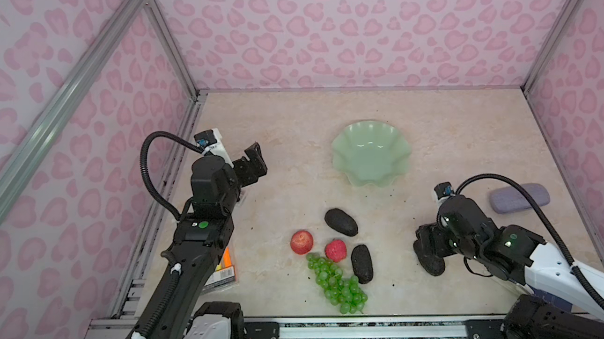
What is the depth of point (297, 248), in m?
0.843
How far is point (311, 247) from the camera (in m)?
0.869
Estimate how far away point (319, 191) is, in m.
0.989
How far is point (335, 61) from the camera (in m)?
1.180
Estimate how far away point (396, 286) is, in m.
0.822
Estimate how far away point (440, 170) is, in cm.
102.4
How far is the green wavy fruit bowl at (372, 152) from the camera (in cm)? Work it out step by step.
Edge pixels: (332, 152), (411, 152)
Physical size ≈ 22.9 cm
Apparent size = 411 − 332 = 79 px
Focal length ≈ 350 px
Distance = focal length × physical size / apparent size = 350 × 22.9 / 79 = 101.5 cm
